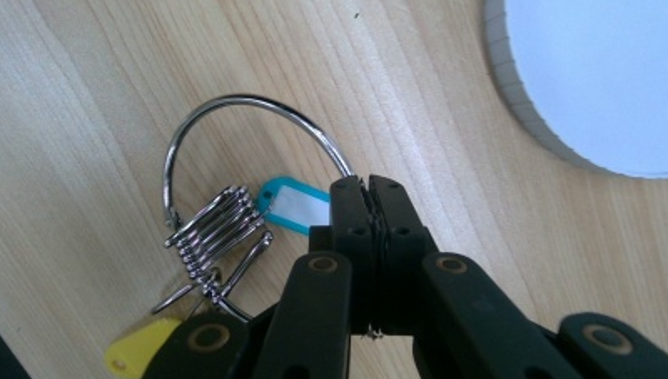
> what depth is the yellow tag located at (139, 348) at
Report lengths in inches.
6in
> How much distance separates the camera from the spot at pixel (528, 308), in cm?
19cm
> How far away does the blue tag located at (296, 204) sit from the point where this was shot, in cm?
17cm
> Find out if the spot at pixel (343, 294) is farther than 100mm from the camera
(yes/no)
no
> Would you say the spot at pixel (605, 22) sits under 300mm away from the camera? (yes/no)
yes
